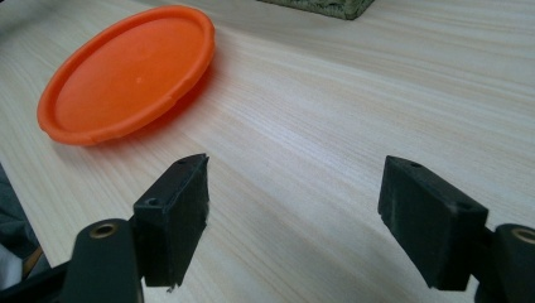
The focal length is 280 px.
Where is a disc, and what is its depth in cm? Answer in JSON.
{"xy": [126, 72], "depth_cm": 23.6}
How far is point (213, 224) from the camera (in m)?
0.144
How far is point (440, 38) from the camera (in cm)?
17.1
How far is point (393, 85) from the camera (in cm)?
16.2
